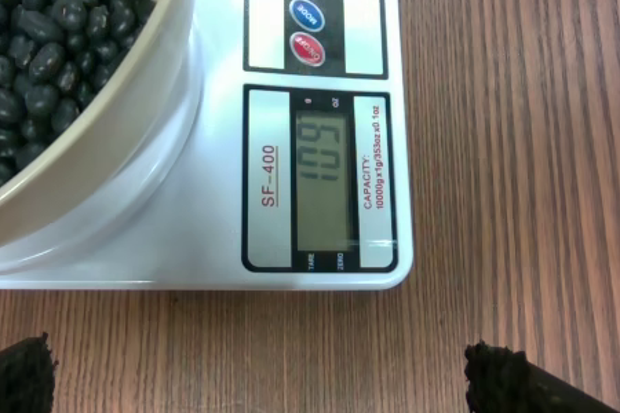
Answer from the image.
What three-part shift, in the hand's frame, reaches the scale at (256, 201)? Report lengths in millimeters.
4 to the left, then 5 up, then 71 forward

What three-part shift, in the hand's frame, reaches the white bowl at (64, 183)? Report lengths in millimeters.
38 to the left, then 40 up, then 6 forward

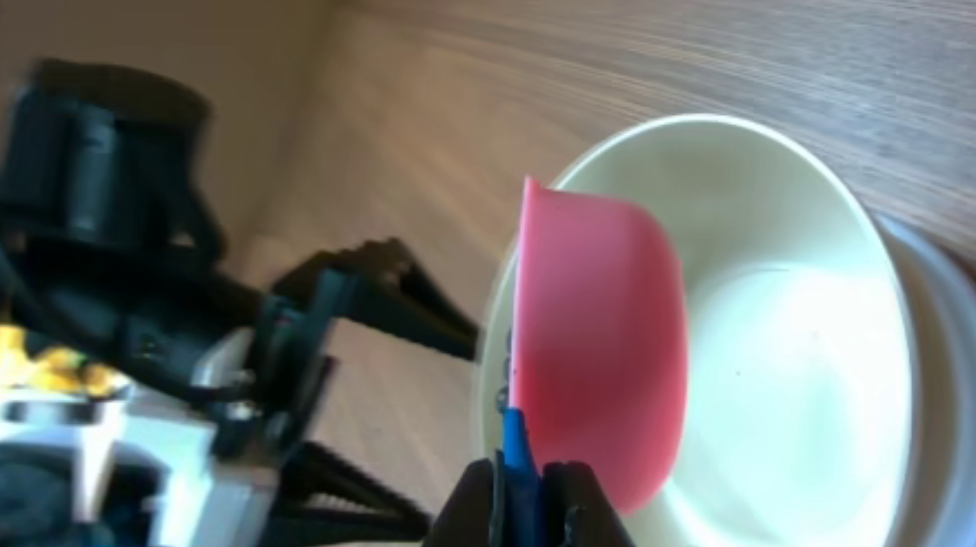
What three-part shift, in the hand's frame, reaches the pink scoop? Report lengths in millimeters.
11 to the right, then 0 up, then 39 forward

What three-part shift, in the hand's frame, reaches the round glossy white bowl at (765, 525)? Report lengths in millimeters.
78 to the right, then 119 down, then 108 forward

